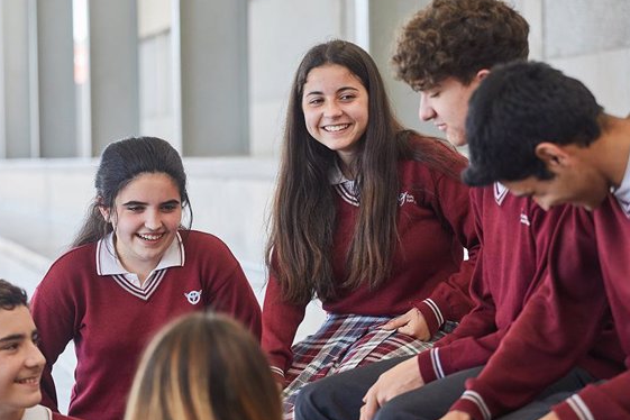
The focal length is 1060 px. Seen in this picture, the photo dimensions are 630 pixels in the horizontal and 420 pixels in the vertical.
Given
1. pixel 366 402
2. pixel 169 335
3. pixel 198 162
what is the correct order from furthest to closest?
pixel 198 162 > pixel 366 402 > pixel 169 335

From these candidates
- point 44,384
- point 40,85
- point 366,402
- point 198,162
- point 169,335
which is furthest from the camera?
point 40,85

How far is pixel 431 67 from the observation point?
2240 mm

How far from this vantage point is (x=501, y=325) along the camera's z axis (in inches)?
89.1

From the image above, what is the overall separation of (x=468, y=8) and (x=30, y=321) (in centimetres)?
118

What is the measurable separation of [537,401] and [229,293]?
1.11 m

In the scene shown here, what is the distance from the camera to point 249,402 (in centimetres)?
141

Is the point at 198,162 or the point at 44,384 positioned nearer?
the point at 44,384

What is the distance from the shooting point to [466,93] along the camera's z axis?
2.26 metres

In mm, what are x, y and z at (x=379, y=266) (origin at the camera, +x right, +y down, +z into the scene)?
(165, 146, 2719)

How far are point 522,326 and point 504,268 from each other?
0.88 ft

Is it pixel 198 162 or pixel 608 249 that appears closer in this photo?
pixel 608 249

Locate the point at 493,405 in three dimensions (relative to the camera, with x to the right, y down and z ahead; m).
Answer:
(0.33, 0.36, 1.97)

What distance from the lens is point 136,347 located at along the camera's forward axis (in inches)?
111

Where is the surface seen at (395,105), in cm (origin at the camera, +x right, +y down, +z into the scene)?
(41, -54, 541)

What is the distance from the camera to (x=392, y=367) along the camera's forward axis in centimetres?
240

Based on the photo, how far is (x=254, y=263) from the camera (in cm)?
607

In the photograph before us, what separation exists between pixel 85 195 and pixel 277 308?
8.49m

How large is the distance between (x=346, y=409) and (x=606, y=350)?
61cm

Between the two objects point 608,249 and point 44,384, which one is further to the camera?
point 44,384

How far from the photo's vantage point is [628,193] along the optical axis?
176cm

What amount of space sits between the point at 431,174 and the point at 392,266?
0.27 m

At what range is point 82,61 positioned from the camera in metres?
16.9
